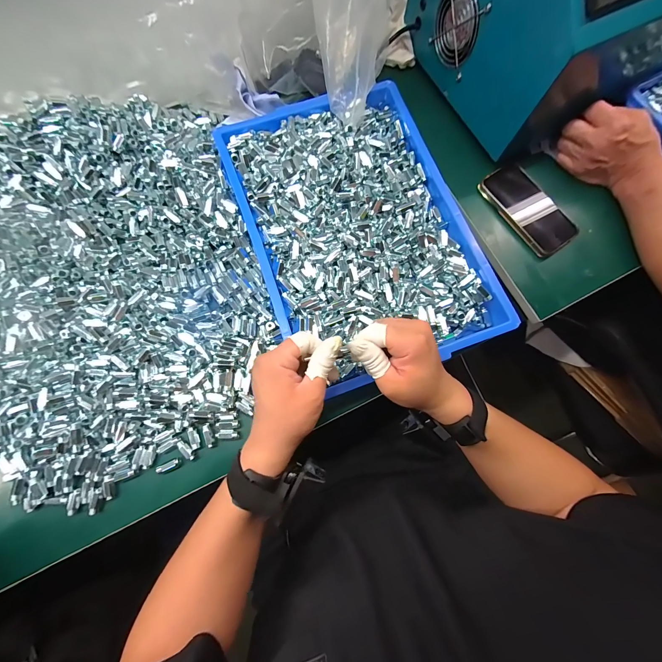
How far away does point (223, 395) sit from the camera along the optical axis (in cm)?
37.9

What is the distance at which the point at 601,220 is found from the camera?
46.8cm

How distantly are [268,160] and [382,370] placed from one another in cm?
34.5

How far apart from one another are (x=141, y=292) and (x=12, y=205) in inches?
9.54

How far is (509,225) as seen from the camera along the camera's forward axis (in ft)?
1.526

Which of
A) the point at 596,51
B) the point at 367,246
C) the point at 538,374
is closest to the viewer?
the point at 367,246

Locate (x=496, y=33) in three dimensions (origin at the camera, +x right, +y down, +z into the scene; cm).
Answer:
(21.3, -38.3, 38.6)

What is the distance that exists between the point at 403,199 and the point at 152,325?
1.250 ft

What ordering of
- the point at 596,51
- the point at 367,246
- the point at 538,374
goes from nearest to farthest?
1. the point at 367,246
2. the point at 596,51
3. the point at 538,374

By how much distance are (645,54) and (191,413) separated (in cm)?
87.4

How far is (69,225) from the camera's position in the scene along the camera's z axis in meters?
0.425

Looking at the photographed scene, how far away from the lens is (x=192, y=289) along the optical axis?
40.8 centimetres

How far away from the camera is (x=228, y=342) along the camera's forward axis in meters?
0.388

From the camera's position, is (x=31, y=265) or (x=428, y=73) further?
(x=428, y=73)

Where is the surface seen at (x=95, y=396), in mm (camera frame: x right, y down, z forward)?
(-282, 78, 357)

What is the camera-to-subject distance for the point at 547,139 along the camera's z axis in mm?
489

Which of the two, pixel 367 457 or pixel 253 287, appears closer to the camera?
pixel 253 287

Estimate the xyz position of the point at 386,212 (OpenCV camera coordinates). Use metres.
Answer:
(0.079, -0.168, 0.423)

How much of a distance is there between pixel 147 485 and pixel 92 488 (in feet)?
0.206

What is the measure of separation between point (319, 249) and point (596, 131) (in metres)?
0.435

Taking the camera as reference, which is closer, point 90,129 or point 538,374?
point 90,129

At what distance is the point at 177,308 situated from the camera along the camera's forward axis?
0.405 meters

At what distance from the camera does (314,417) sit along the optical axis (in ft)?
0.909
